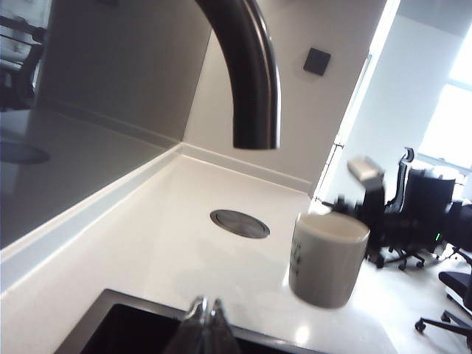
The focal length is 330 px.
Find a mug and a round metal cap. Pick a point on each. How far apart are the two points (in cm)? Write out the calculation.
Mug: pixel (327, 259), depth ≈ 37.5 cm
Round metal cap: pixel (240, 223), depth ≈ 89.8 cm
Gap across the image ≈ 10.3 cm
Depth gap = 89.8 − 37.5 = 52.3 cm
Total distance = √(gap across the image² + depth gap²) = √(10.3² + 52.3²) = 53.3 cm
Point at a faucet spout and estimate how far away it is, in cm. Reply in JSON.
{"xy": [251, 73], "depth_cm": 14.6}
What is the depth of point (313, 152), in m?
1.416
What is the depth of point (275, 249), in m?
0.799
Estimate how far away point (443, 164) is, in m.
4.462
